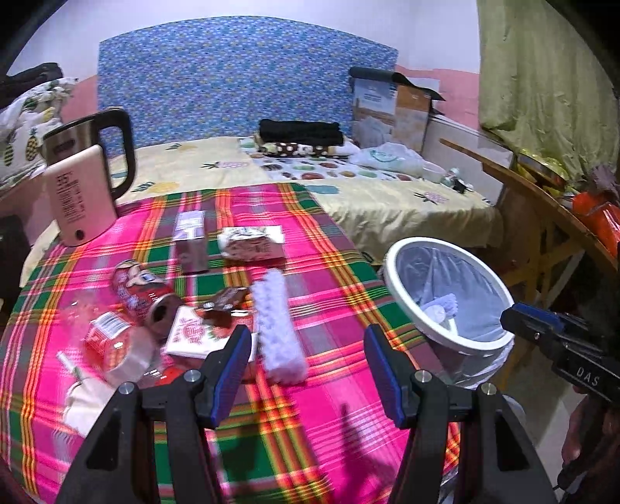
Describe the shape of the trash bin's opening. Round, with a circular rim
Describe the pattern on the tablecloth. It has a bright plaid pattern of pink, green, yellow and dark lines.
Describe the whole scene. A table in a bedroom holds a kettle, a can, a clear plastic bottle, small boxes and other clutter, with black and blue gripper jaws in the foreground. A lined trash bin stands to the right of the table. Behind it is a bed with folded items and a large box on it, and a greenish curtain hangs at the right.
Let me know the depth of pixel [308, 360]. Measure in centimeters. 20.3
